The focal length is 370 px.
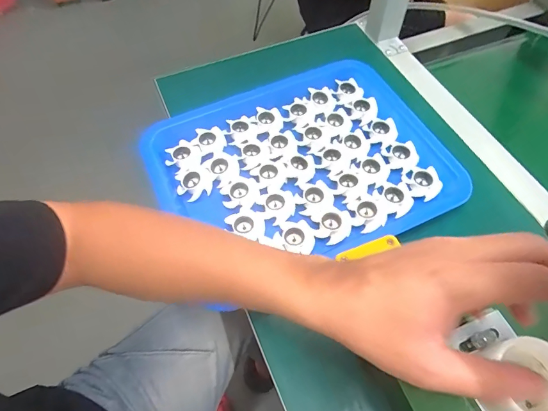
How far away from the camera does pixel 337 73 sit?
516 mm

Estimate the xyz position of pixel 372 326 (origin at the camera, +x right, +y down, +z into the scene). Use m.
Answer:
(0.056, 0.069, 0.211)

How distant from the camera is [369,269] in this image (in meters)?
0.225

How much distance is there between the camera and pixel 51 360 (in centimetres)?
54.5

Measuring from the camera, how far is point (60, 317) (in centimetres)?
54.0

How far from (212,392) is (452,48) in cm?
73.3

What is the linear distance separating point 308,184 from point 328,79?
173mm

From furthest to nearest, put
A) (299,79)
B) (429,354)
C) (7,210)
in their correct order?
(299,79)
(7,210)
(429,354)

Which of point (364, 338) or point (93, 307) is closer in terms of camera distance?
point (364, 338)

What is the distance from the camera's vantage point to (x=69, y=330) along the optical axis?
21.63 inches

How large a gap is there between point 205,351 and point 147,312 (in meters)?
0.115

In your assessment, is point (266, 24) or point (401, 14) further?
point (266, 24)

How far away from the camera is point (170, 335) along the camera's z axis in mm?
538

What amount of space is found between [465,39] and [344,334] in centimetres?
69.9

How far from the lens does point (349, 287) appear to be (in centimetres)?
22.3

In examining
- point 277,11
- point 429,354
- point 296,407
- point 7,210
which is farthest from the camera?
point 277,11

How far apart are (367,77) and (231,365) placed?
48.4 cm

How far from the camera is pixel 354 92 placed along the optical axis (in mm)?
521

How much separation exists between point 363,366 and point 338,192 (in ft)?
0.622

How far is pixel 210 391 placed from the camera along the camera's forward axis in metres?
0.541

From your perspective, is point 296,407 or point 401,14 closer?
point 296,407

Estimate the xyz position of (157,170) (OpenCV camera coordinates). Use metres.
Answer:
(-0.145, -0.044, 0.463)

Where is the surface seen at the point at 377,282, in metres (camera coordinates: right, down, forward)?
(0.061, 0.045, 0.217)
